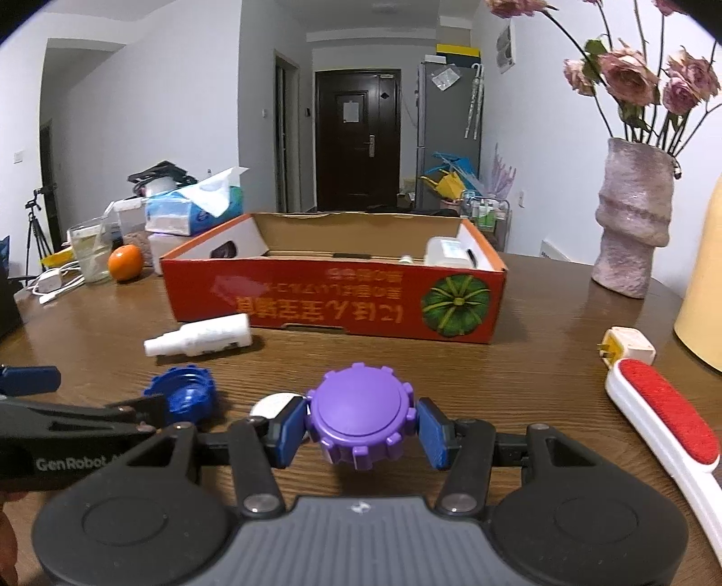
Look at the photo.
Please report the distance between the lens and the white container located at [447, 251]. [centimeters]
31.4
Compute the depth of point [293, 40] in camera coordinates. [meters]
2.891
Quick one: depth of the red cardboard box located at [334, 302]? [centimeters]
29.1
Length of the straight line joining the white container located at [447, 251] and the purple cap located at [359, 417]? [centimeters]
22.8
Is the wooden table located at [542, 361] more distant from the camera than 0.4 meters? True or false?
False.
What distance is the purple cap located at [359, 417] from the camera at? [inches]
5.2
